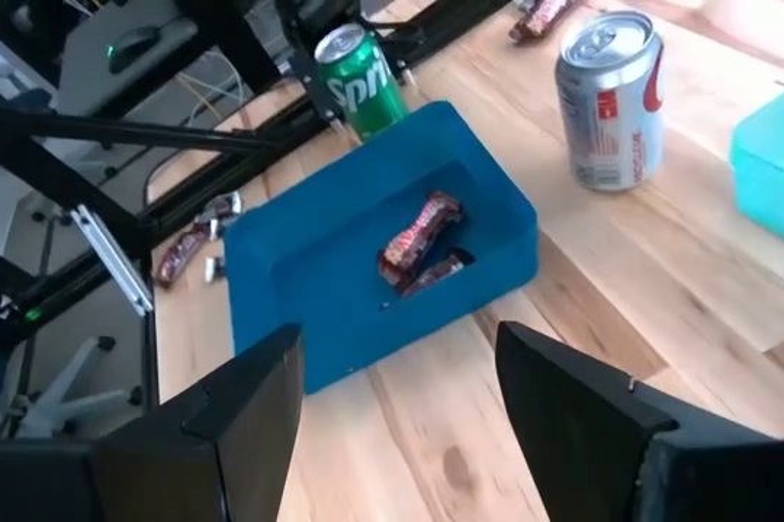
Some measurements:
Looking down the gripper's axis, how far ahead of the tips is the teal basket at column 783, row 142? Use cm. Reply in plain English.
The approach depth from the fingertips to the teal basket at column 783, row 142 is about 23.3 centimetres.
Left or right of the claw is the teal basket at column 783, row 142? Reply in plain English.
To grasp the teal basket at column 783, row 142, the jaws have to slide right.
